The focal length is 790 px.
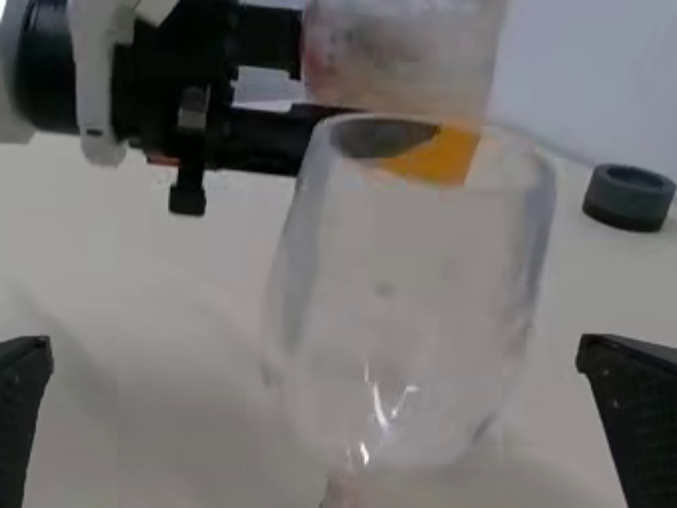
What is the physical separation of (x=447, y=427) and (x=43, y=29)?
0.186m

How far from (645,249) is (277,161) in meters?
0.429

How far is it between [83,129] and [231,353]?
171 mm

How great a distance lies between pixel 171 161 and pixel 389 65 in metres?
0.086

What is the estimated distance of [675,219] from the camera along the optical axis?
0.698 meters

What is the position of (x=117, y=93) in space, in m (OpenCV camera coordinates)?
(-0.075, -0.055, 0.262)

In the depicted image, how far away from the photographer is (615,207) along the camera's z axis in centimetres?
65.4

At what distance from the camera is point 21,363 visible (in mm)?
89

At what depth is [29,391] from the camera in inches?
3.62

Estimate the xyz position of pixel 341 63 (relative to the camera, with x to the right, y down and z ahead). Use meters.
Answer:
(0.000, -0.062, 0.262)

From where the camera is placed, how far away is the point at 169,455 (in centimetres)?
32.8

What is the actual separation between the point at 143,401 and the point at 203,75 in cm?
16.7

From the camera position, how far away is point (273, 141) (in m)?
0.275

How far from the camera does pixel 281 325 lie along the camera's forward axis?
8.19 inches

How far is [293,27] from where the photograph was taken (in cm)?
27.7

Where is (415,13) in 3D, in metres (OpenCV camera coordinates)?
(0.023, -0.074, 0.249)

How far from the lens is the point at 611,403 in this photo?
0.339 ft
